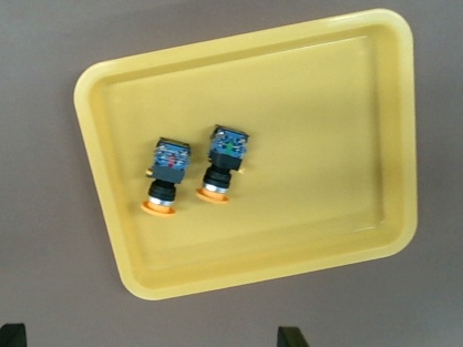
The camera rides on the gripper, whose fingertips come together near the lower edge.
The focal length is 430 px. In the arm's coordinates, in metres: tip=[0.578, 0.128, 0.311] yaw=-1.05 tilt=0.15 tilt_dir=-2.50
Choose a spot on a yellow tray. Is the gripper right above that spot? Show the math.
Yellow tray: at (319, 91)
Spot straight below the gripper: (166, 162)
Gap right in the picture ≈ 0.165 m
Gap up in the picture ≈ 0.069 m
Picture right, in the arm's axes = (cos(yaw), sin(yaw)) = (cos(-1.05), sin(-1.05)) = (0.498, -0.867)
Picture up, in the arm's axes = (-sin(yaw), cos(yaw)) = (0.867, 0.498)
Move = gap right * picture right + gap up * picture up = 0.165 * (0.498, -0.867) + 0.069 * (0.867, 0.498) = (0.142, -0.109) m
Goal = tip + move = (0.578, 0.128) + (0.142, -0.109) = (0.720, 0.019) m
Distance to move = sqrt(0.142^2 + (-0.109)^2) = 0.179 m
Lined up (within 0.02 m)? 0.179 >= 0.02, so no
